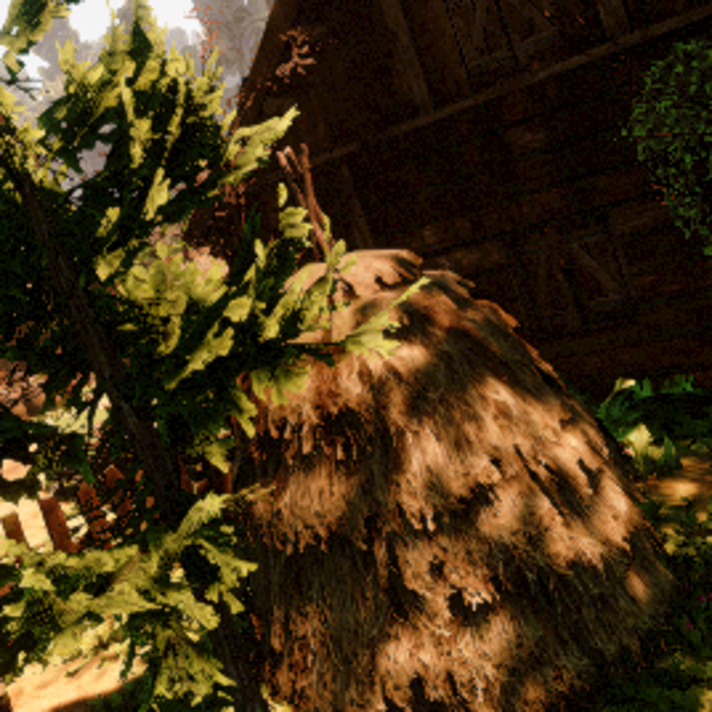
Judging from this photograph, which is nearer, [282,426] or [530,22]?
[282,426]

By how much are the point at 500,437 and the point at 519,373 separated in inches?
24.4

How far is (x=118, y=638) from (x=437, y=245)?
5.60 metres

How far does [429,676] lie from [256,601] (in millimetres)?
1512

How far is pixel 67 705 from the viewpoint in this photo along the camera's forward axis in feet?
23.4

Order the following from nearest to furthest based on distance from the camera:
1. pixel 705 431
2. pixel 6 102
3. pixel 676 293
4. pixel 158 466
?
1. pixel 6 102
2. pixel 158 466
3. pixel 705 431
4. pixel 676 293

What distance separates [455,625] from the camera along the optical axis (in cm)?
586

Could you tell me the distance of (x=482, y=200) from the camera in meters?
9.94

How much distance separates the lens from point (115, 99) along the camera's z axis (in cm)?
426

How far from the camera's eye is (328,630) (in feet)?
20.1

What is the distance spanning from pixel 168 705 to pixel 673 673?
11.8ft

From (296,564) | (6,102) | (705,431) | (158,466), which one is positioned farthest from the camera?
(705,431)

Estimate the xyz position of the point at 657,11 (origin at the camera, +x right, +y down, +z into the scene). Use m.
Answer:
(2.79, -3.36, 8.97)

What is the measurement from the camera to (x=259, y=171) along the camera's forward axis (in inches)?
431

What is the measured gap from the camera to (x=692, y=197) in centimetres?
911

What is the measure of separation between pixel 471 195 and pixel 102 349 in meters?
6.04

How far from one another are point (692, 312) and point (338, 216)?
155 inches

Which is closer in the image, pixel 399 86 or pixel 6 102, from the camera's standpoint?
pixel 6 102

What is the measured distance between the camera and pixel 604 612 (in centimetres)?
617

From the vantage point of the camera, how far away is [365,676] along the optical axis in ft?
19.5

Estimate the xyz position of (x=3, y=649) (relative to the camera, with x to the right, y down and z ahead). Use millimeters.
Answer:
(-2062, 1718, 4718)

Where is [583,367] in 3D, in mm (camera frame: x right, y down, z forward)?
(2337, 100, 10137)

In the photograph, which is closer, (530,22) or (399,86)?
(530,22)
